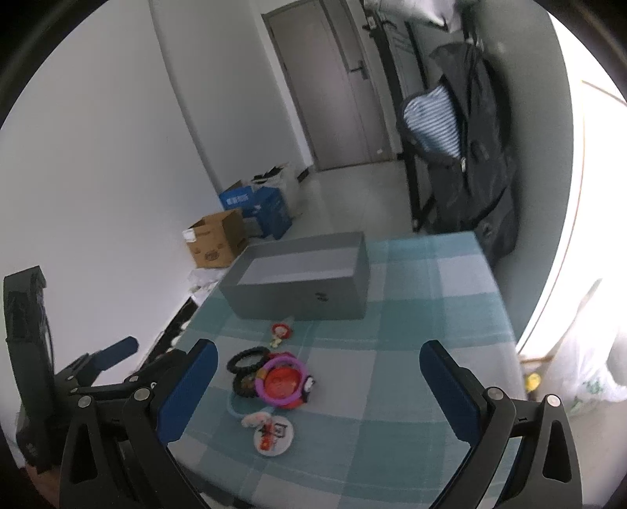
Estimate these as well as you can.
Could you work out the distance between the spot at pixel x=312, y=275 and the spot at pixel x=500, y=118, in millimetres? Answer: 414 mm or so.
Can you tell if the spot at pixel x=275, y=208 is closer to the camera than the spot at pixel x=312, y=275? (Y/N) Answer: N
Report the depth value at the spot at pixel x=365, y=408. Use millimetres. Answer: Maybe 185 mm.
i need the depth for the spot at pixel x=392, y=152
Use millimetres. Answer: Looks like 2133 mm.
